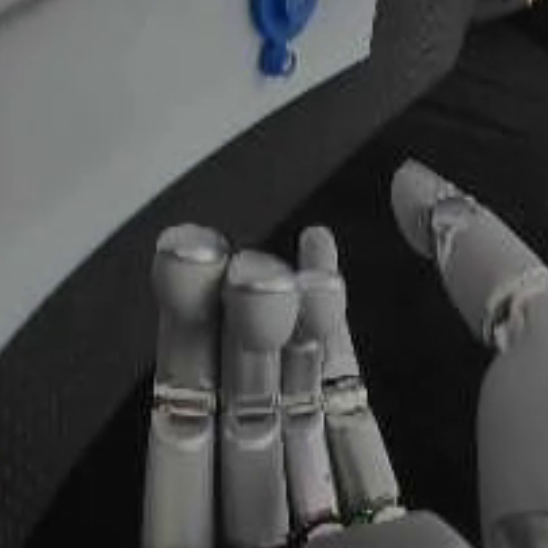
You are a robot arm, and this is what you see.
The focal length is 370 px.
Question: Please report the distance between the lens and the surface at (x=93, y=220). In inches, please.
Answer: 7.7

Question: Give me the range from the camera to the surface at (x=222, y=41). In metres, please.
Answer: 0.215

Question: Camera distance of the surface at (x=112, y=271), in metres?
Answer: 0.224

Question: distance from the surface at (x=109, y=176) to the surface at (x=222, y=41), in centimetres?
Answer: 9.1

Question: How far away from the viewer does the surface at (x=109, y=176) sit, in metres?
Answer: 0.194

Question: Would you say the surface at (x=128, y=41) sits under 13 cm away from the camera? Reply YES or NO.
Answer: NO

